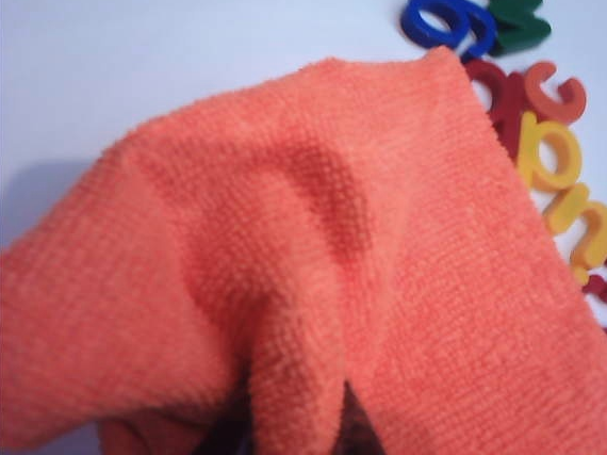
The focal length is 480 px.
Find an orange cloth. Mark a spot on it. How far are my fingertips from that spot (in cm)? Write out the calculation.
Where the fingertips would meet: pixel (297, 386), depth ≈ 9.6 cm
Orange cloth: pixel (328, 225), depth ≈ 9.9 cm
Ahead = object depth - fingertip depth = 9.9 - 9.6 = 0.3 cm
Right of the fingertips ≈ 0.6 cm
Down from the fingertips ≈ -3.2 cm
Total distance = √(ahead² + right² + down²) = √(0.3² + 0.6² + (-3.2)²) = 3.3 cm
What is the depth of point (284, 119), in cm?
10.1
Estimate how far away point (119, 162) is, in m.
0.09
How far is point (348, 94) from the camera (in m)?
0.11
